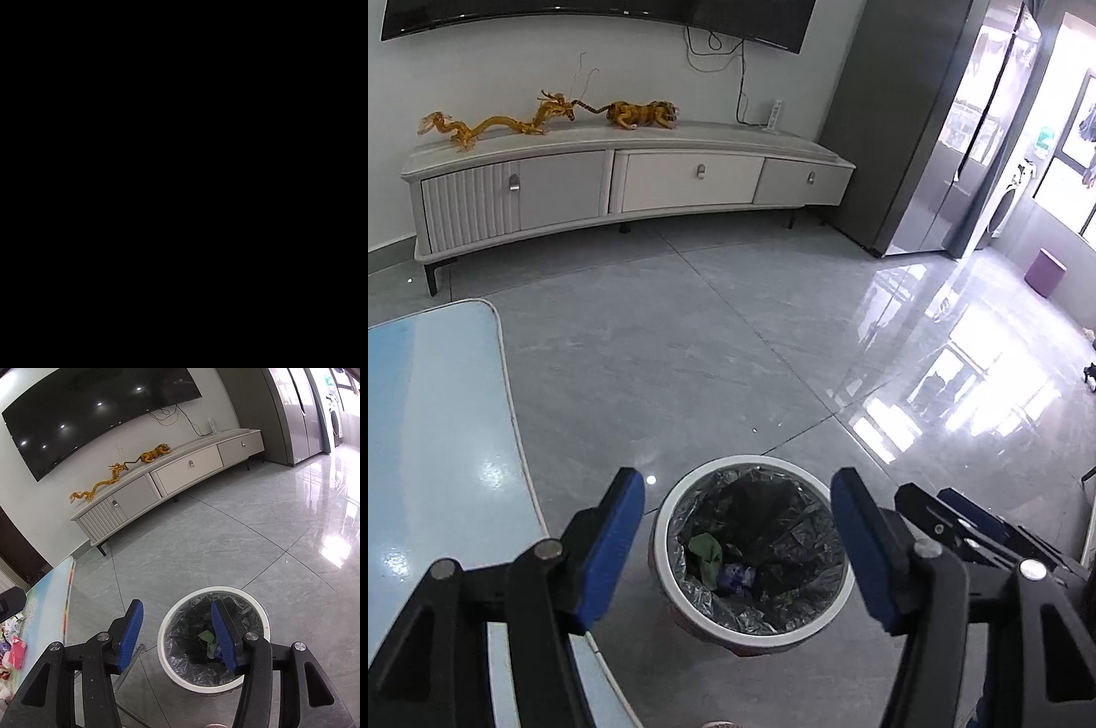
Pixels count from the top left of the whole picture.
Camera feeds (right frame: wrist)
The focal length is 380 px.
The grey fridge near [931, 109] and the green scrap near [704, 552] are 180.6 centimeters apart.
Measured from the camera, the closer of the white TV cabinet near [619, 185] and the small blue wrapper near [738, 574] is the small blue wrapper.
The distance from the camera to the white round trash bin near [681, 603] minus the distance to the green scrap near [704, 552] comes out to -19.2 centimeters.
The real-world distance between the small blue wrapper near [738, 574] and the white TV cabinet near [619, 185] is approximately 111.9 centimeters.
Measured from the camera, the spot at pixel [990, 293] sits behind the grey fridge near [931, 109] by 82.8 centimeters.
